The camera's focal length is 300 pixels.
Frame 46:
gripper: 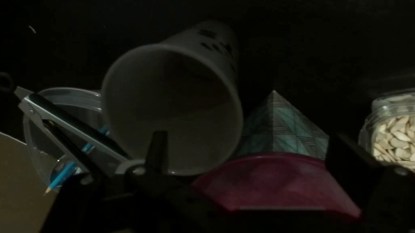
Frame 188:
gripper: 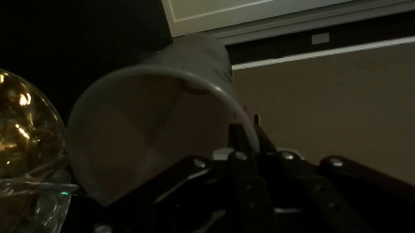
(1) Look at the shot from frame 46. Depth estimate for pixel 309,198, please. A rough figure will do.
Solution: About 24 centimetres
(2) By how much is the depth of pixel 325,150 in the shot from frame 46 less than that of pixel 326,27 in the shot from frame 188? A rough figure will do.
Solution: 155 centimetres
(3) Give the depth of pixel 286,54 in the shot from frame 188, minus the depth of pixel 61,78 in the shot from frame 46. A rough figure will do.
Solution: 158 centimetres
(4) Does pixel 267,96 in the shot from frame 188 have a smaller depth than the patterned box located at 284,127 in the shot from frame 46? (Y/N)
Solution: N
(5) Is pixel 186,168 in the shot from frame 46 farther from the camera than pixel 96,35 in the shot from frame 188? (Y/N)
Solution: N
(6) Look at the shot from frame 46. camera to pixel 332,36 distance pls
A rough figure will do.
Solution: About 32 centimetres
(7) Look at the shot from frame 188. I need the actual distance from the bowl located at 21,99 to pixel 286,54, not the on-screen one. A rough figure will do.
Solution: About 197 centimetres
